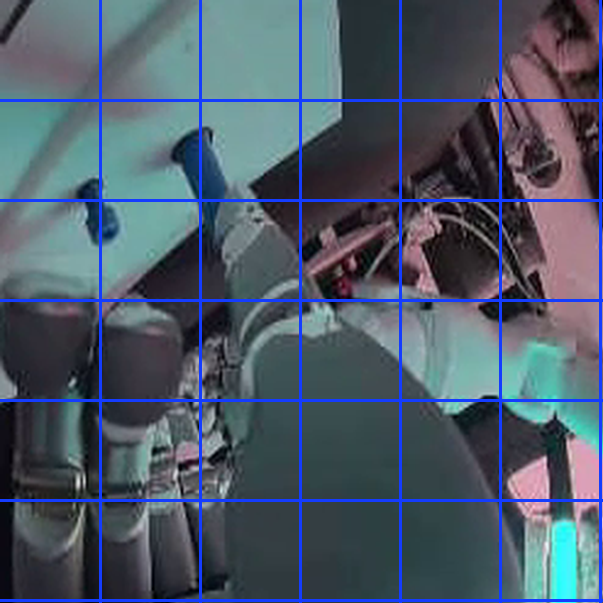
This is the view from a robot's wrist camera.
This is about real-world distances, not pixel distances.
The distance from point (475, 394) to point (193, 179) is forty-one centimetres.
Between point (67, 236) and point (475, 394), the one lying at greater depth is point (475, 394).
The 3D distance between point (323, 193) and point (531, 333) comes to thirty-three centimetres.
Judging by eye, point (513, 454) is two hundred fifty-four centimetres from the camera.
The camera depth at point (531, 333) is forty-three centimetres.
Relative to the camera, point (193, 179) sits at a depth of fourteen centimetres.
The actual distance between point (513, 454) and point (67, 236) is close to three hundred thirty-four centimetres.
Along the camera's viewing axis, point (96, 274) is nineteen centimetres out.
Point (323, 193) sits forty-one centimetres from the camera.
